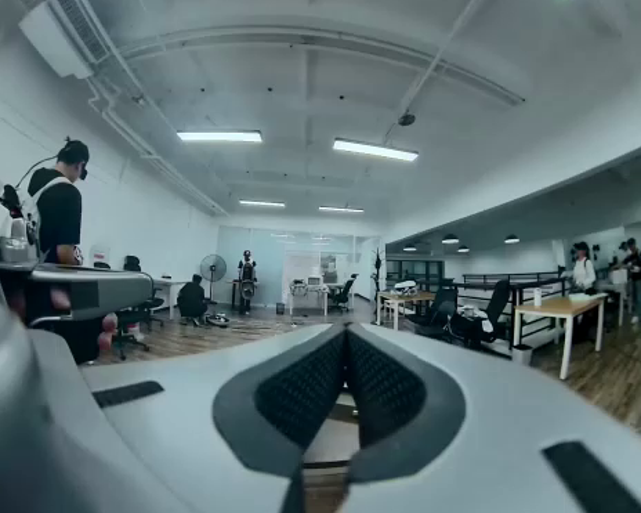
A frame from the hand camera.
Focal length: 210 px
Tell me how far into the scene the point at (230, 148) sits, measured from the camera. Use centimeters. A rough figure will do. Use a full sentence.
Measured from the camera, the point at (230, 148) is 389 cm away.
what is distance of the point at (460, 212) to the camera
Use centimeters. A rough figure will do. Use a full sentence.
The distance between the lens and the point at (460, 212) is 296 cm.
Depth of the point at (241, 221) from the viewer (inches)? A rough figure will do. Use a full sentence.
Relative to the camera, the point at (241, 221) sits at a depth of 232 in.
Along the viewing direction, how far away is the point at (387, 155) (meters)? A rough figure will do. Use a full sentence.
The range from the camera to the point at (387, 155) is 2.40 m.
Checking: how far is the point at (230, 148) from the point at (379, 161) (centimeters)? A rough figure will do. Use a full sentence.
The actual distance between the point at (230, 148) and the point at (379, 161) is close to 316 cm.
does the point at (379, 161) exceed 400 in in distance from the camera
no
